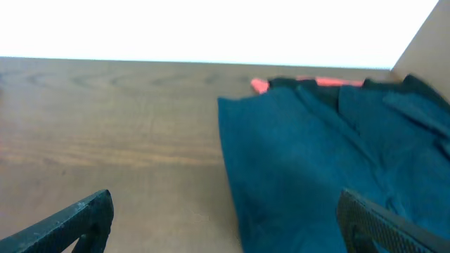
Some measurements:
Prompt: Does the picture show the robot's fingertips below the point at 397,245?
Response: No.

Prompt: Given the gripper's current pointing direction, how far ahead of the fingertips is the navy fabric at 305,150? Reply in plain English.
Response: About 11.8 inches.

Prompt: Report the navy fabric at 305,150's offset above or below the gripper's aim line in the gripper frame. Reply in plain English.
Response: It's 5.9 inches down.

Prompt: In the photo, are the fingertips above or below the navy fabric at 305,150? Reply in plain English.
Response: The fingertips appear below the navy fabric at 305,150 in the photo.

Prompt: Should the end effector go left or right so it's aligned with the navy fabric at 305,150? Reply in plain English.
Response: My answer: right.

